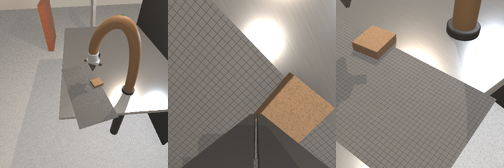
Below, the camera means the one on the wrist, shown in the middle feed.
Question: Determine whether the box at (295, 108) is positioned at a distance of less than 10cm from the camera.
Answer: No.

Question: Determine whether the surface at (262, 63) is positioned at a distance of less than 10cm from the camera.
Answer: No.

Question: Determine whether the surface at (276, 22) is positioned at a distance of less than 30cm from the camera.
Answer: Yes.

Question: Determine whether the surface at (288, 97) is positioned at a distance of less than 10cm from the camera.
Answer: No.

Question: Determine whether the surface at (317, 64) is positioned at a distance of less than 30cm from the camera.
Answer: Yes.

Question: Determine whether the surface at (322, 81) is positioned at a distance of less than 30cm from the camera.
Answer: Yes.

